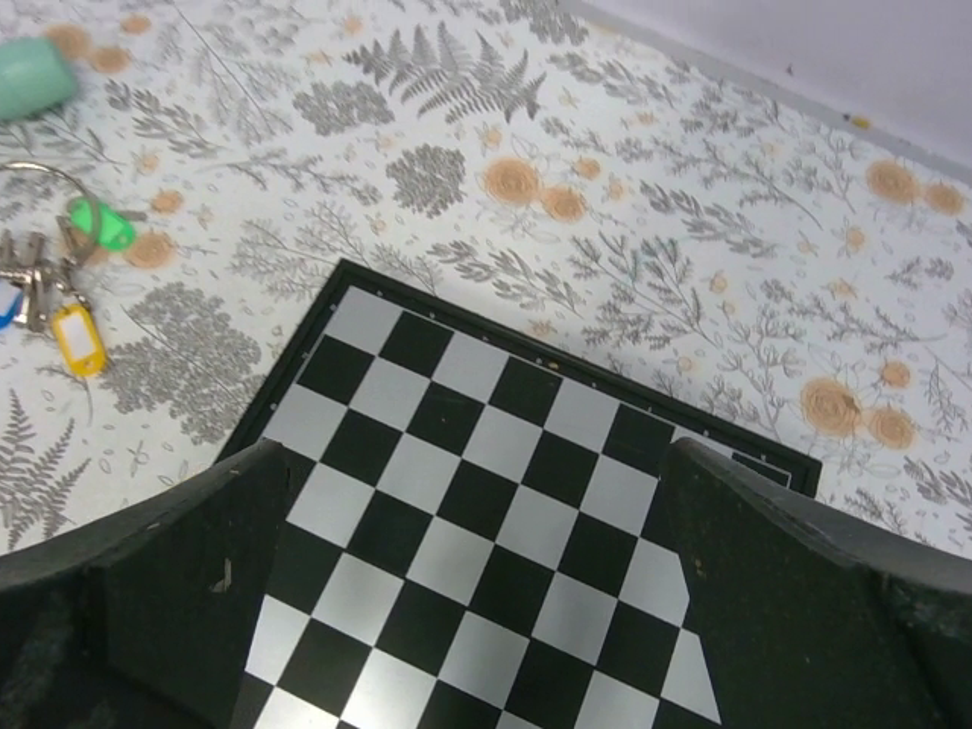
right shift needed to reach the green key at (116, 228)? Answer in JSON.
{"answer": false}

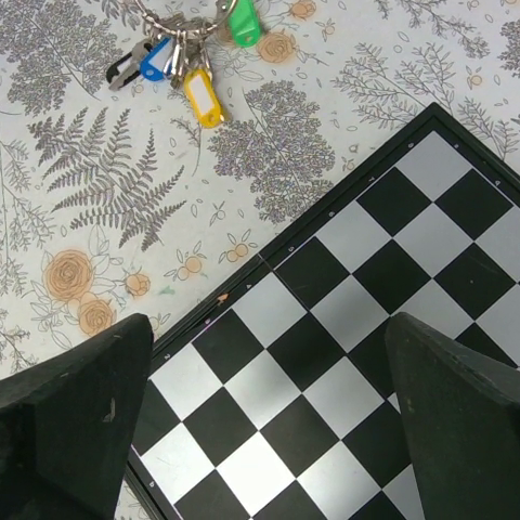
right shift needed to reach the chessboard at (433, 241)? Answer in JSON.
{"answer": true}

